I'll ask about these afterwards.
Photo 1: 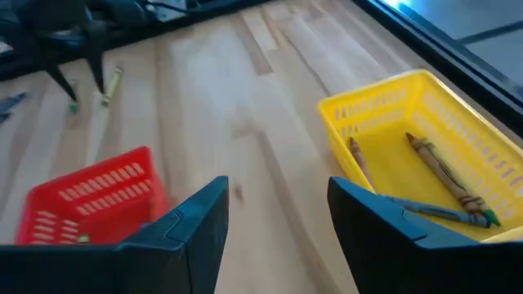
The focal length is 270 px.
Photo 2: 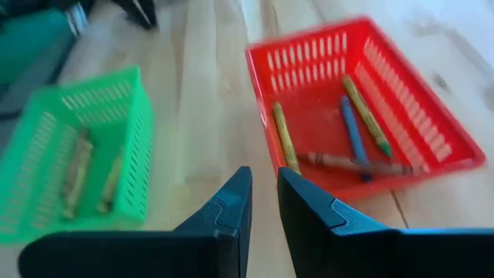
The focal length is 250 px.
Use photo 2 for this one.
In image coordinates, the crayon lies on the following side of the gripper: right.
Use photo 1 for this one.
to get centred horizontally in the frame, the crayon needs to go left.
